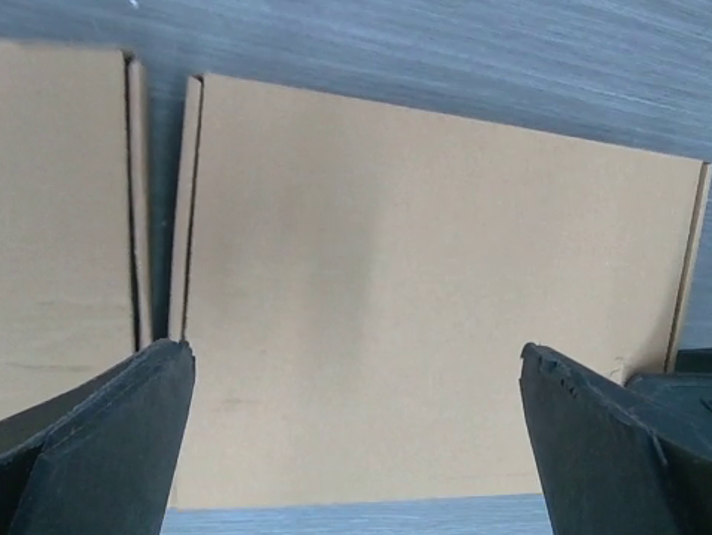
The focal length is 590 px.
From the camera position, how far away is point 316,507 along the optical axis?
1.092ft

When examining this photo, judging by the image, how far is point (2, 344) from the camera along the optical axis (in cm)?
21.9

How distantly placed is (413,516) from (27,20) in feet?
1.08

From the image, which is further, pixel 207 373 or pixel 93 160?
pixel 207 373

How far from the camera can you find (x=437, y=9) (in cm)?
31.2

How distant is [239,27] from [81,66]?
0.09m

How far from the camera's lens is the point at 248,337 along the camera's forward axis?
246 mm

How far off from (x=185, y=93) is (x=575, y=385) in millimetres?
238

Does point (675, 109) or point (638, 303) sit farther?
point (675, 109)

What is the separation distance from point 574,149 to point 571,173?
11 millimetres

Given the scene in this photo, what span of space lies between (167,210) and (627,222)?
23.0cm

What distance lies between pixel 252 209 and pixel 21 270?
0.289 feet

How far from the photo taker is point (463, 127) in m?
0.26

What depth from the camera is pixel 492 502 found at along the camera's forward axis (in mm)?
366

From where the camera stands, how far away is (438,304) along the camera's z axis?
0.882ft

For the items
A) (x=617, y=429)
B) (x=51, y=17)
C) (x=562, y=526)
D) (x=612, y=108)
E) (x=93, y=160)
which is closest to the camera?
(x=617, y=429)

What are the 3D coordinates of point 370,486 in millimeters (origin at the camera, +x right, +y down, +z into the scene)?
(7, 103, 271)

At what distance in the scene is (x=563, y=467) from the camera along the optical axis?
4.56 inches

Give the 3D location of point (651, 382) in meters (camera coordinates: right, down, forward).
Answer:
(0.153, 0.059, 0.296)

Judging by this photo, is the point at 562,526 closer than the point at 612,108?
Yes

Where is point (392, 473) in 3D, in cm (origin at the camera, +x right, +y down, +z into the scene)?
(1.7, 9.7, 27.3)

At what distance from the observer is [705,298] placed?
39.1 cm

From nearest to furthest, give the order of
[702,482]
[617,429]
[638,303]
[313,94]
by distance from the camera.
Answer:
[702,482] → [617,429] → [313,94] → [638,303]
